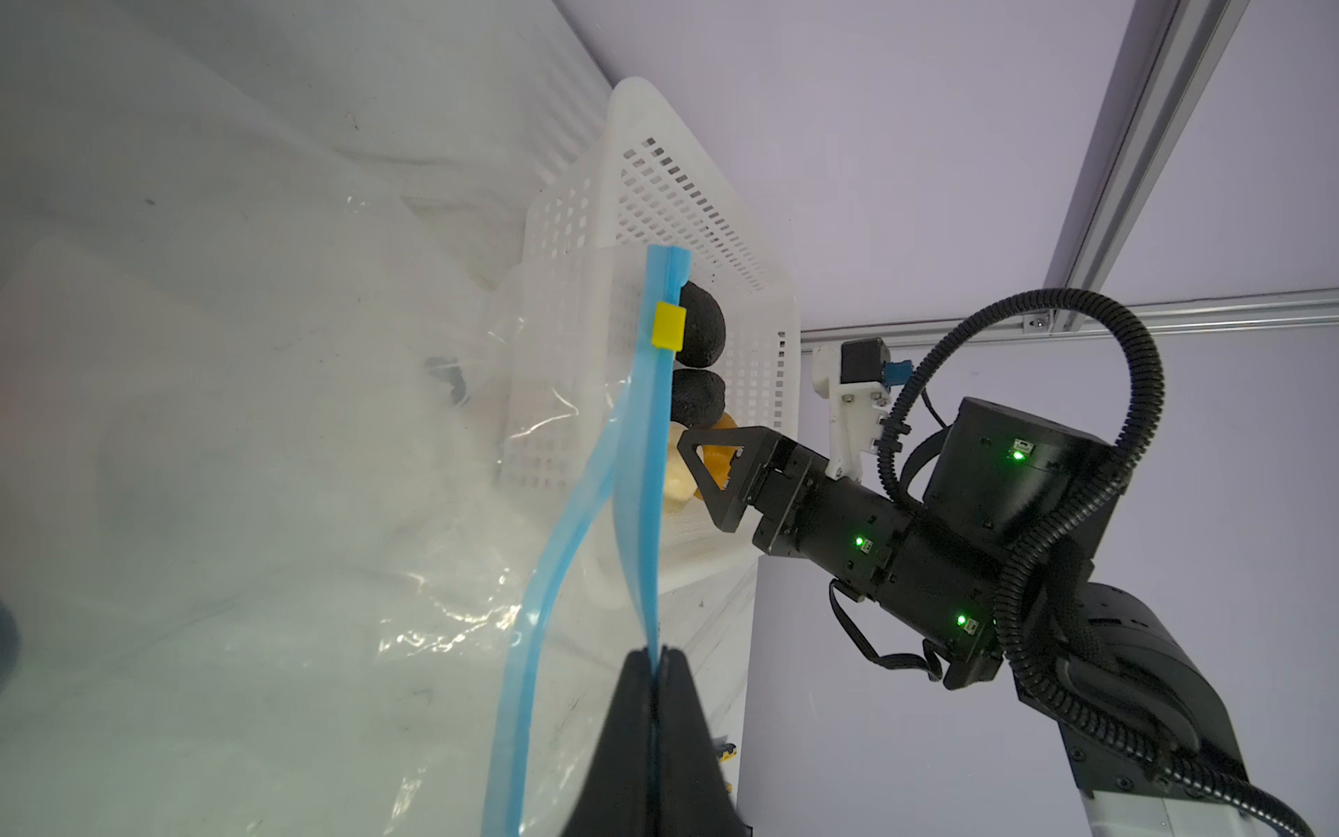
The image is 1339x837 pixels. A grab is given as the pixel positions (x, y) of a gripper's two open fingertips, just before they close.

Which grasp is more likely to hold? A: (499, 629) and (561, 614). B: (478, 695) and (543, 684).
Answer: B

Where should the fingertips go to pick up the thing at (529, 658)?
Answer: [[495, 654], [549, 651]]

